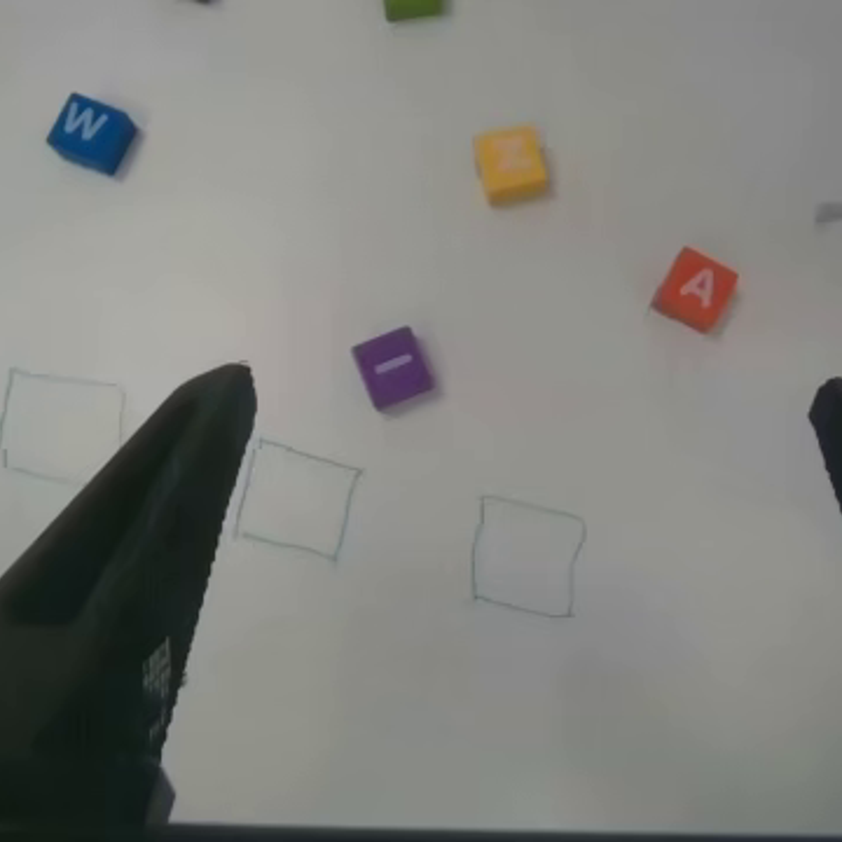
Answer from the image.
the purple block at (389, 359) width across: 0.03 metres
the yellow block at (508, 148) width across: 0.03 metres
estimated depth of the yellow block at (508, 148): 0.37 metres
